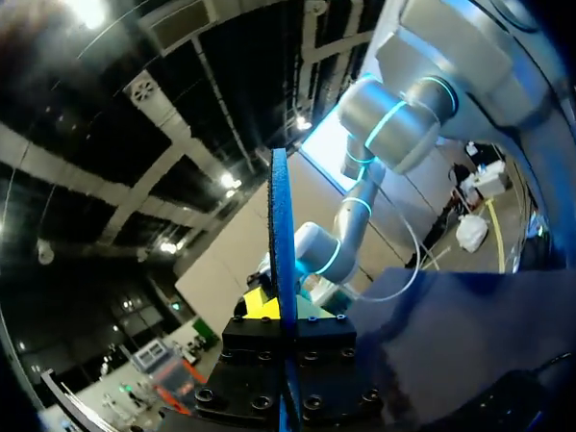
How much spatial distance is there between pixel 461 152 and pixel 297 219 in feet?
7.76

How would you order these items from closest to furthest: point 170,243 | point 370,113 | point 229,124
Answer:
1. point 370,113
2. point 229,124
3. point 170,243

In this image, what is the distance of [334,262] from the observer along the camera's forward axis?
0.46m

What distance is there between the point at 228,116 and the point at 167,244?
583.4cm

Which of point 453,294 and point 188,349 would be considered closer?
point 453,294

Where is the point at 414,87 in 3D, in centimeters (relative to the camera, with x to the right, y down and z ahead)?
(27.7, -28.6, 31.6)

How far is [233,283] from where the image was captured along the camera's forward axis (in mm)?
2296

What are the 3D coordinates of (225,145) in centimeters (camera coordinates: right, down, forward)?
(-207.4, -232.3, 624.2)

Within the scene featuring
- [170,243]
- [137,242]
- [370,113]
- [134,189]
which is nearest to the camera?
[370,113]

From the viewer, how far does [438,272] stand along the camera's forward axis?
1.760ft

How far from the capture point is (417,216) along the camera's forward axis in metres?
2.13

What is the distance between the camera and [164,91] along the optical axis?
3.62 metres

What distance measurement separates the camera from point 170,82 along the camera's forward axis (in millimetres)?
3524

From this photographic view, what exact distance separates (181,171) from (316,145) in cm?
538.5

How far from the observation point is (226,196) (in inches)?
311.48

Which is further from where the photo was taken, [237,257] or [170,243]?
[170,243]

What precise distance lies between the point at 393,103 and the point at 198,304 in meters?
2.81

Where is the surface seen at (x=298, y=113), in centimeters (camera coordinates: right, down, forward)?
(38.1, -386.9, 695.7)

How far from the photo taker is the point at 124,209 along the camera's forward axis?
15.857 ft

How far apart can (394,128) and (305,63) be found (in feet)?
22.04

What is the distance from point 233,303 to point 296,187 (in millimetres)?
1591

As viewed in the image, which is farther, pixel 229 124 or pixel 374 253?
pixel 229 124

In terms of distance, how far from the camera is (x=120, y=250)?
18.751ft
